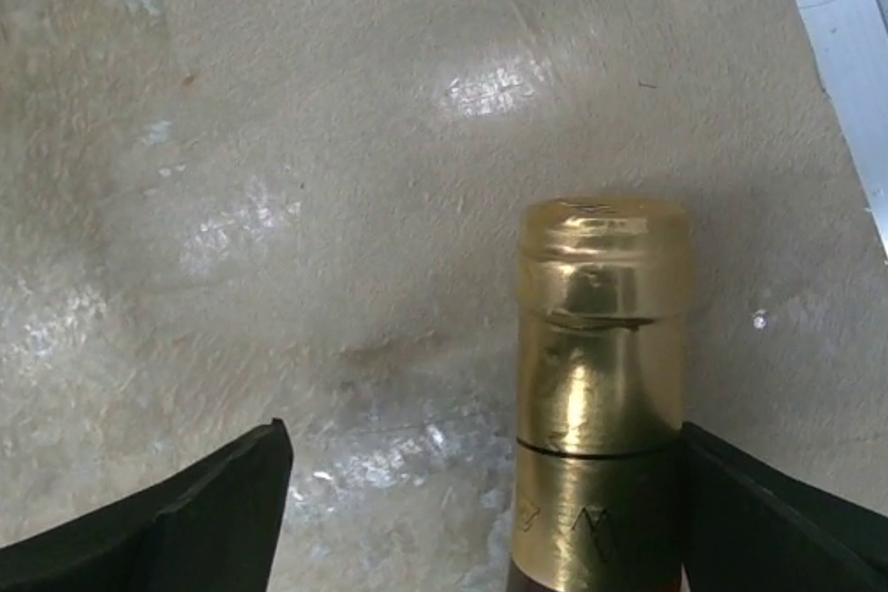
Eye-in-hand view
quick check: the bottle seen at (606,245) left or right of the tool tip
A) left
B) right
B) right
